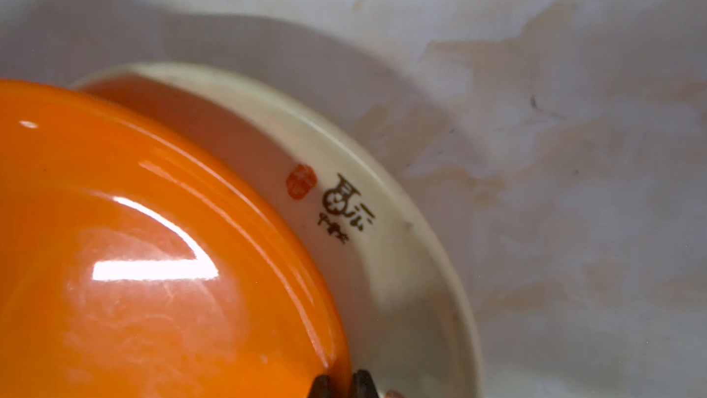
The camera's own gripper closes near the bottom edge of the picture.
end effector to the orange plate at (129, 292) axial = 1.7 centimetres
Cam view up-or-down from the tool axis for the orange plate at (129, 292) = Up
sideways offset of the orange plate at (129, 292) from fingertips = Left by 6.3 centimetres
